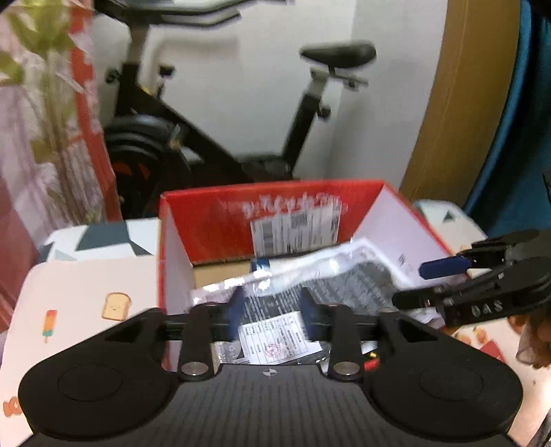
**Question:** Give the 3D distance separating the spot at x=261, y=264 and the spot at x=458, y=103. Answer in centimetres. A rough figure will do. Don't use digits.
**Answer:** Sixty-six centimetres.

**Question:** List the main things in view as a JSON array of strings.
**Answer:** ["red box", "clear plastic packaging with dark contents", "exercise bike", "patterned fabric", "black gripper", "person's hand", "blue curtain"]

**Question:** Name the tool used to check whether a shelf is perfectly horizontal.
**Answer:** A spirit level

**Question:** As seen in the photo, which lies farther from the camera: the red cardboard box at x=220, y=220 or the spot at x=458, y=103?
**Answer:** The spot at x=458, y=103.

**Question:** How far is the spot at x=261, y=264 from where the picture was taken? Answer in centimetres. A rough figure will do. Don't use digits.
**Answer:** Thirty-one centimetres.

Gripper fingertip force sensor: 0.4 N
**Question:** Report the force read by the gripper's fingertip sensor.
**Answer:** The fingertip sensor reads a force of 0.4 N.

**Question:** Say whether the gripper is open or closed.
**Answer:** Open

**Question:** Work out which of the cartoon-print cloth at x=86, y=292 and the exercise bike at x=208, y=146 is closer to the camera.
**Answer:** The cartoon-print cloth.

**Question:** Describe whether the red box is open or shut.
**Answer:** The red box is open.

